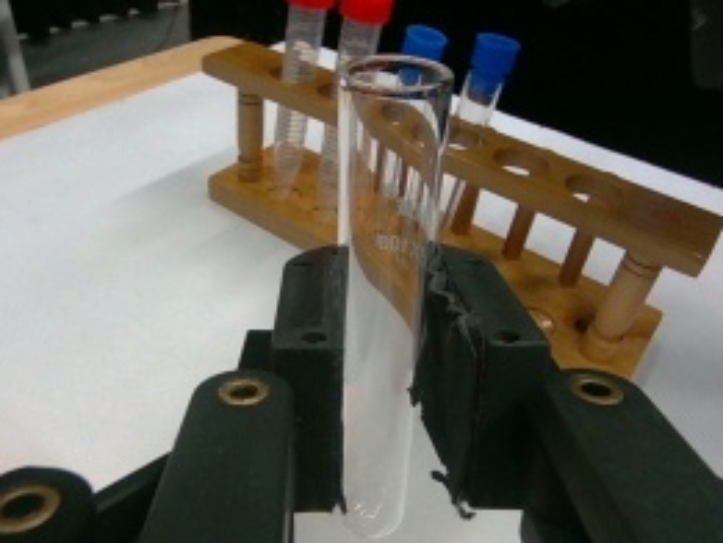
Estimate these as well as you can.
Of the two, the surface at x=608, y=98 and the wooden rack near x=572, y=209, which is closest to the camera? Reply in plain English.
the wooden rack near x=572, y=209

Tell me if the surface at x=680, y=214 is beyond 15 cm from the camera. Return a boolean.
True

The wooden rack near x=572, y=209 to the surface at x=98, y=37, how far? (in cm) Reply in plain English.
It comes to 228.9 cm.

Relative to the camera, is the surface at x=139, y=126 farther off than the surface at x=18, y=12? Return a boolean.
False

What's the distance to the surface at x=76, y=242 from the camera position? (in cm) Reply in plain English.
The camera is 30.8 cm from the surface at x=76, y=242.

What distance separates the surface at x=98, y=37 from the camera? (in cm) Reply in plain English.
About 210.5 cm.

Tell me if the surface at x=713, y=76 is beyond 22 cm from the camera. Return a boolean.
False

So how far is the surface at x=608, y=98 from the surface at x=713, y=76? (in cm) Reply in plain English.
Somewhere around 82.3 cm.

